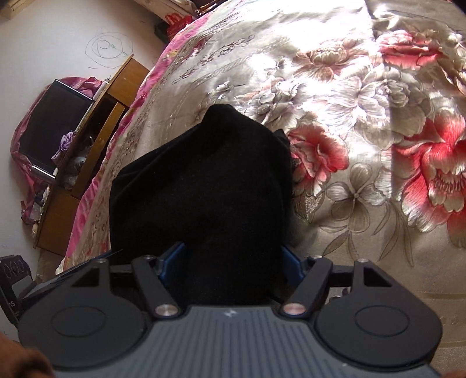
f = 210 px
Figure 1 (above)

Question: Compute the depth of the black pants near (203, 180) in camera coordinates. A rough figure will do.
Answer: Roughly 7 in.

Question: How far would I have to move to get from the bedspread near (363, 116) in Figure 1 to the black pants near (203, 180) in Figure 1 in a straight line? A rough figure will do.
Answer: Roughly 6 in.

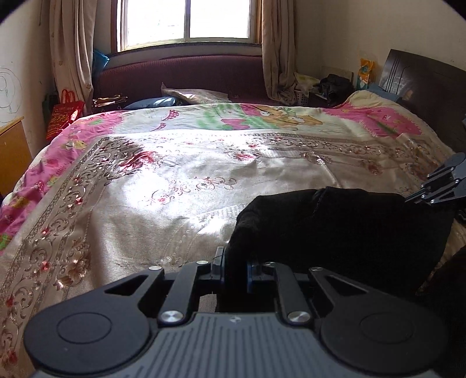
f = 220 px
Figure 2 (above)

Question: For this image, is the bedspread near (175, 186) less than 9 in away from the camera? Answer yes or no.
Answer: No.

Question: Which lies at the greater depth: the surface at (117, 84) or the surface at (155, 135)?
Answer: The surface at (117, 84).

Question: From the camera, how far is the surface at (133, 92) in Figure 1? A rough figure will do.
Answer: Roughly 48 in.

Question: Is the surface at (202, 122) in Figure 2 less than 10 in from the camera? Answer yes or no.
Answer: No.

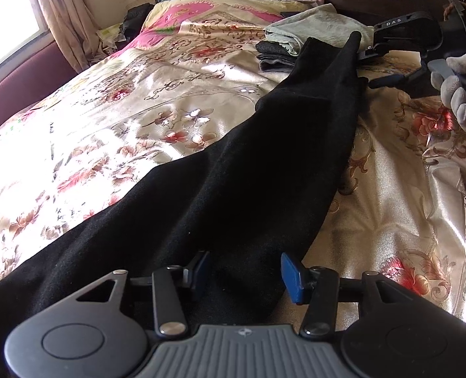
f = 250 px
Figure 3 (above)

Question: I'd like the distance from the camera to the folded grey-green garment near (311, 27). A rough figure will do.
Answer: Roughly 16 in.

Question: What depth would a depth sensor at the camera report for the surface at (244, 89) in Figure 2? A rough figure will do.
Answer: Roughly 72 in.

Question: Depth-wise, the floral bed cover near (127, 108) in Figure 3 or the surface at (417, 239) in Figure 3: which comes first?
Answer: The surface at (417, 239) in Figure 3.

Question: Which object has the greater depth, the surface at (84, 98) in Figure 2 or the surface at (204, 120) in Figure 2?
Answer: The surface at (84, 98) in Figure 2.

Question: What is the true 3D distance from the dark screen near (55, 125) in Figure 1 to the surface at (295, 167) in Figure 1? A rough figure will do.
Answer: Roughly 65 in.

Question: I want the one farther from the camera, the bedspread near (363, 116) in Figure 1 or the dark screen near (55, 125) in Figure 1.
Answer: The dark screen.

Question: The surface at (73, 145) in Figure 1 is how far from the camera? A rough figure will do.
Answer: Roughly 40 in.

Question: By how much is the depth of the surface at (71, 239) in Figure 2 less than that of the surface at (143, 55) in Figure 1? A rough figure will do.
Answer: 57 in.

